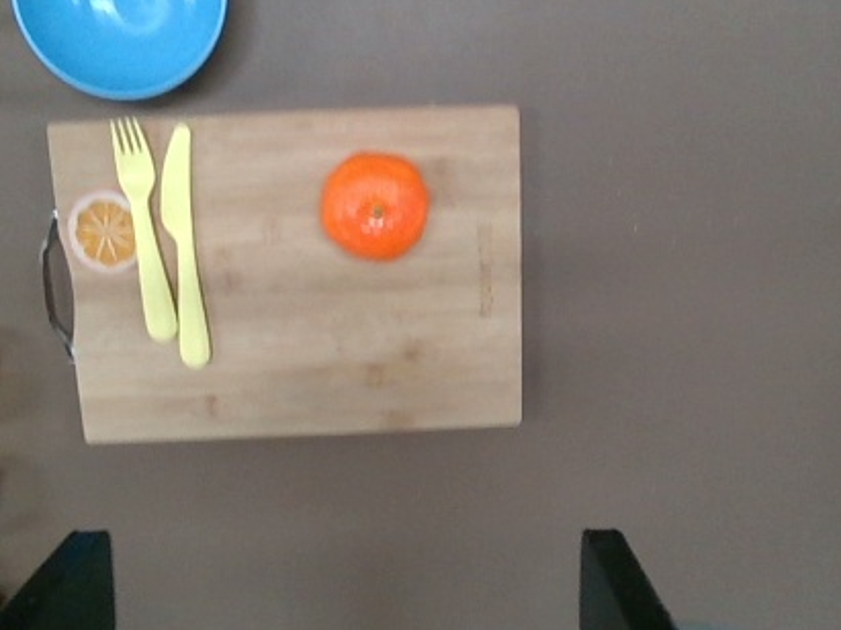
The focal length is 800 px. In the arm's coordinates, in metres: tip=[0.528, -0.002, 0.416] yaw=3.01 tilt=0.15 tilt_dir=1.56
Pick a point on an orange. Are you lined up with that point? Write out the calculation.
Orange: pixel (375, 203)
Going straight down, the gripper lands at: (372, 214)
Gap right in the picture ≈ 0.002 m
Gap up in the picture ≈ 0.006 m
Picture right, in the arm's axes = (cos(yaw), sin(yaw)) = (cos(3.01), sin(3.01)) = (-0.991, 0.131)
Picture up, in the arm's axes = (-sin(yaw), cos(yaw)) = (-0.131, -0.991)
Move = gap right * picture right + gap up * picture up = 0.002 * (-0.991, 0.131) + 0.006 * (-0.131, -0.991) = (-0.003, -0.006) m
Goal = tip + move = (0.528, -0.002) + (-0.003, -0.006) = (0.525, -0.008) m
Distance to move = sqrt((-0.003)^2 + (-0.006)^2) = 0.007 m
Lined up (within 0.02 m)? 0.007 < 0.02, so yes
